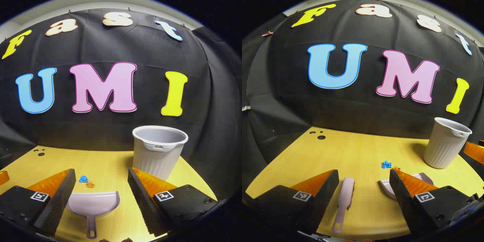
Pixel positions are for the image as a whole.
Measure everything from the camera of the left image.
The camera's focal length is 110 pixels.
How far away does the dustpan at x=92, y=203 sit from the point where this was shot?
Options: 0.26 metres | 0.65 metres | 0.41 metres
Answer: 0.26 metres
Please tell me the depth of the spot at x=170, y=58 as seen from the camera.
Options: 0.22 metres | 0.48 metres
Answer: 0.48 metres
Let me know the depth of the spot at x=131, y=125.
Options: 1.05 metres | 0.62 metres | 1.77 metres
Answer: 0.62 metres
